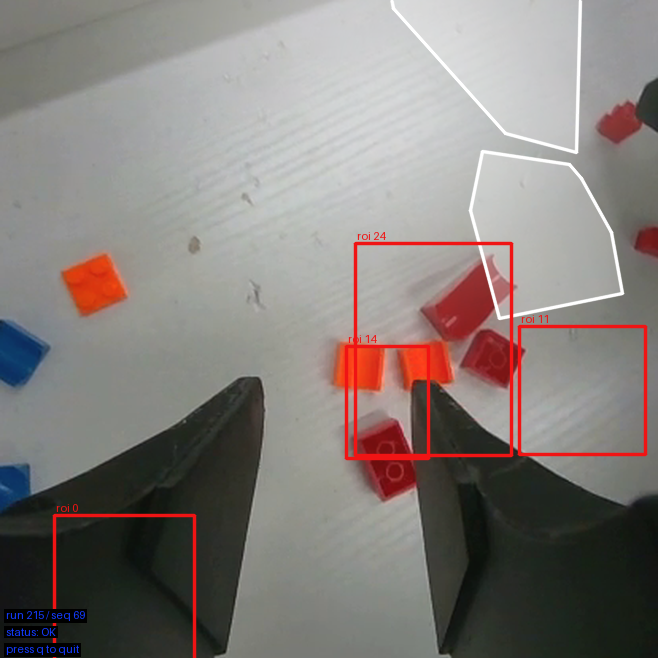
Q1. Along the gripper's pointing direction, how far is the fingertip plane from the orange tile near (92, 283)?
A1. roughly 6 cm

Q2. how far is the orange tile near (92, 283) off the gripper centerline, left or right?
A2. left 9 cm

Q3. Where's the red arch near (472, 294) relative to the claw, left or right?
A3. right

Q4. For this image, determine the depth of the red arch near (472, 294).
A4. roughly 22 cm

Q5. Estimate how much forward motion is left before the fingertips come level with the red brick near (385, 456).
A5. roughly 2 cm

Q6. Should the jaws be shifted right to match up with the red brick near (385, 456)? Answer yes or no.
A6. yes

